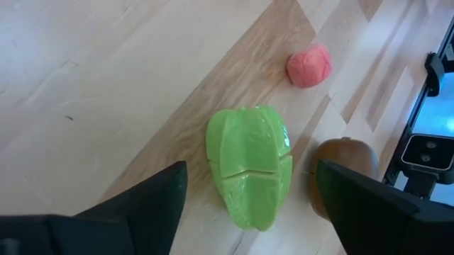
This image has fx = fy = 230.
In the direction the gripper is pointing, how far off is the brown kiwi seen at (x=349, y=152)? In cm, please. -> 5.7
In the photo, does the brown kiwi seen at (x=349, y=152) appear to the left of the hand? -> No
